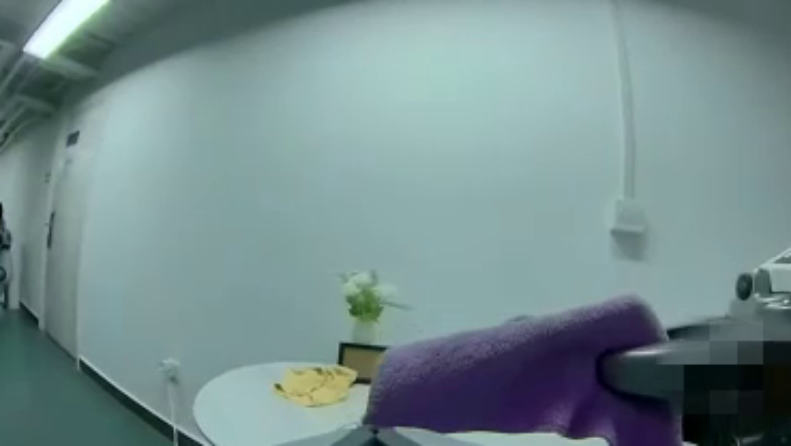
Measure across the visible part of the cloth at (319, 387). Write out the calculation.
Physical span ~ 19.4 cm
Opposite edges: (275, 387), (350, 387)
Span in pixels = 350 - 275 = 75 px
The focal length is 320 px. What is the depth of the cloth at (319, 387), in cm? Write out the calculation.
Depth = focal length * physical span / span in pixels = 320 * 19.4 / 75 = 82.8 cm
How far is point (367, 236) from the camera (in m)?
1.10
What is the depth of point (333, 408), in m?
0.73
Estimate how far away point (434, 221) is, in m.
1.02
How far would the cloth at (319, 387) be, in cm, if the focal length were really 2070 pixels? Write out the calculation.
Depth = focal length * physical span / span in pixels = 2070 * 19.4 / 75 = 535.4 cm
